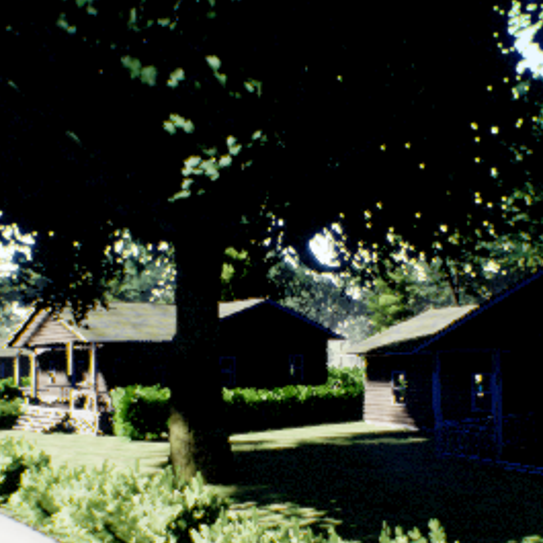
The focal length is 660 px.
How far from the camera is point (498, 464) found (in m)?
18.7

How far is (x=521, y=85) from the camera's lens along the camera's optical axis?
116 ft

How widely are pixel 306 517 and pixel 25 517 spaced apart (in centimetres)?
607

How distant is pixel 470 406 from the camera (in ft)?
86.6

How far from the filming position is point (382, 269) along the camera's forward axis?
17.5 meters

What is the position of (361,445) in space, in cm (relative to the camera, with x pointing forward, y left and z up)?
(2445, -349, -682)

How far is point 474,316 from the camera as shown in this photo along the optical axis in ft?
64.0

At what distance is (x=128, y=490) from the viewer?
427 inches

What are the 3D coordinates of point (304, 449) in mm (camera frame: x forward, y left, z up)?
(23736, -1241, -6770)

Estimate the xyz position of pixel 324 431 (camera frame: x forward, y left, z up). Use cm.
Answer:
(2956, -249, -755)

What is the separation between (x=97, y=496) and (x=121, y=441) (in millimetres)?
17380

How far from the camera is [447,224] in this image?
58.4ft

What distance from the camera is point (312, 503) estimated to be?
585 inches

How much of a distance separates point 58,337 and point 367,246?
69.5ft

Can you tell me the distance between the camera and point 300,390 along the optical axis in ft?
110
